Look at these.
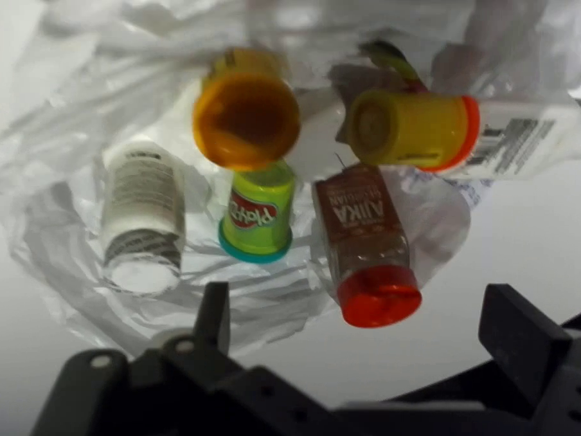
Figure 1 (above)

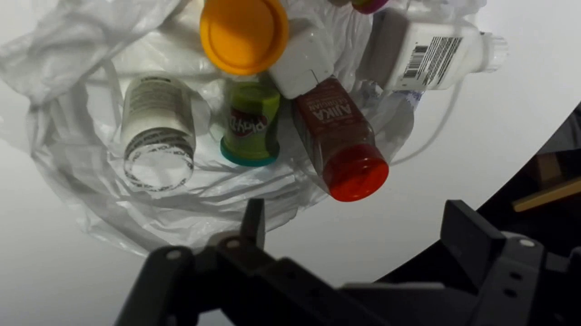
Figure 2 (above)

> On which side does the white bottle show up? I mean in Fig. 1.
left
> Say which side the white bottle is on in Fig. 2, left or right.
right
